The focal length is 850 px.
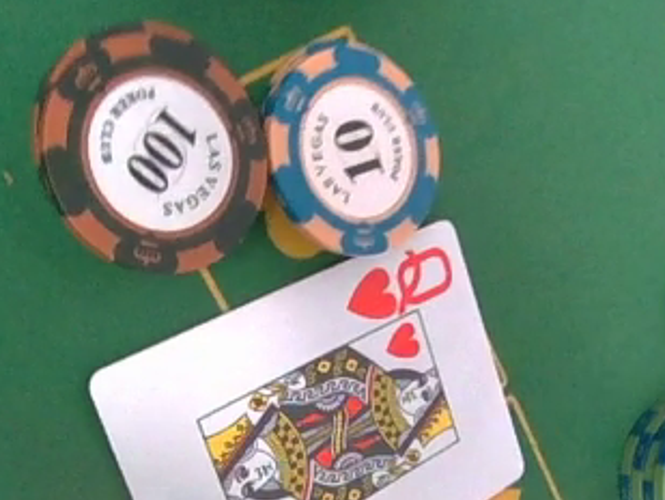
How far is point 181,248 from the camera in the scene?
0.142m

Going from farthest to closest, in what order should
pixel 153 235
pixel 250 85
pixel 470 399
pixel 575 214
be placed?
1. pixel 575 214
2. pixel 470 399
3. pixel 250 85
4. pixel 153 235

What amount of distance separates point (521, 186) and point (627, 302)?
48mm

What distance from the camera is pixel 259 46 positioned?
166 mm

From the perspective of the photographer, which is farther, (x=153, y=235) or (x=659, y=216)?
(x=659, y=216)

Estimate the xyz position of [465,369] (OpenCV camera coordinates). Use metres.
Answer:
(0.030, 0.027, 0.189)

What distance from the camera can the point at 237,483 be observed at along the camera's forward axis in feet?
0.505

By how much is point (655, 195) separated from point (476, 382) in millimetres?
84

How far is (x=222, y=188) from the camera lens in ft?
0.482

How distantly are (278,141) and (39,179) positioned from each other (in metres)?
0.042

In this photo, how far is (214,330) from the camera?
154 mm

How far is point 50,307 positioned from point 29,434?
21 millimetres

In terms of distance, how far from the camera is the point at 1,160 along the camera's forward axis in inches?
5.36

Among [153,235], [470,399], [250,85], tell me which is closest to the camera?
[153,235]

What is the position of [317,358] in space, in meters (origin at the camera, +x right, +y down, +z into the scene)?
(-0.003, 0.022, 0.166)

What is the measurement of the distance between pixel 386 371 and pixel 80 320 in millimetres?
66

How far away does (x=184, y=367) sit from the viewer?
150mm

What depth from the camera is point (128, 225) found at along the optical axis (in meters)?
0.136

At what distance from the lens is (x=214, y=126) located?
14.7 cm

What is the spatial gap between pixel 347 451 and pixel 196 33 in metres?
0.086

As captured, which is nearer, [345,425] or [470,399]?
[345,425]

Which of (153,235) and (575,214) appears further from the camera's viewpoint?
(575,214)

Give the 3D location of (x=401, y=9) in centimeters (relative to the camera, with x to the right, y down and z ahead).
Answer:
(1.5, -5.1, 18.7)
